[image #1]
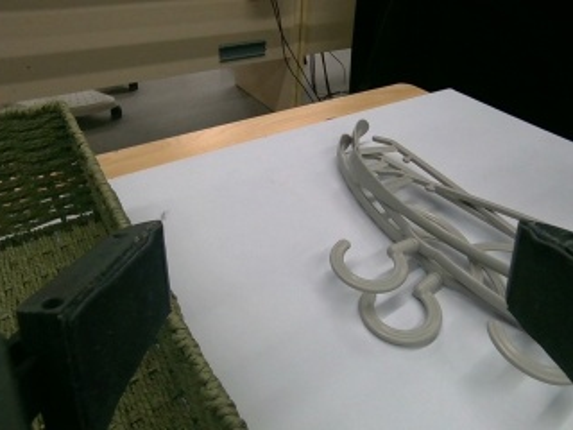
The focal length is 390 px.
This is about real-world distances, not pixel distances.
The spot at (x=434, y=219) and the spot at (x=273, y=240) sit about 17 centimetres from each other.
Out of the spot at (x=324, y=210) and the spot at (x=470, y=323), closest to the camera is the spot at (x=470, y=323).
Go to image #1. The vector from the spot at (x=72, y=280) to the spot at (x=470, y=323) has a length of 31 centimetres.
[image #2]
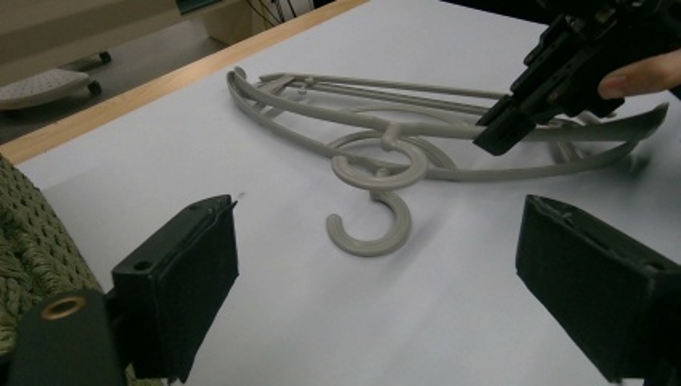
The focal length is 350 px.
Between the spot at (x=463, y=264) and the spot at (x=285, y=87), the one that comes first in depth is the spot at (x=463, y=264).
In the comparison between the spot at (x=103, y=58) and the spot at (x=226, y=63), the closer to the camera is the spot at (x=226, y=63).
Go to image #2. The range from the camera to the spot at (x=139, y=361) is 7 centimetres.
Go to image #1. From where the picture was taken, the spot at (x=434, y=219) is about 40 centimetres away.
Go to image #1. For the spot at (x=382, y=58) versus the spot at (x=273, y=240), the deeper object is the spot at (x=382, y=58).
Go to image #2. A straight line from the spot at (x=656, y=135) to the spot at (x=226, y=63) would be 51 centimetres long.
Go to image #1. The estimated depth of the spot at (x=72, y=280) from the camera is 7 centimetres.
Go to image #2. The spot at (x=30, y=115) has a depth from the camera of 149 centimetres.
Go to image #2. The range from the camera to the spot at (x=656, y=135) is 32 centimetres.
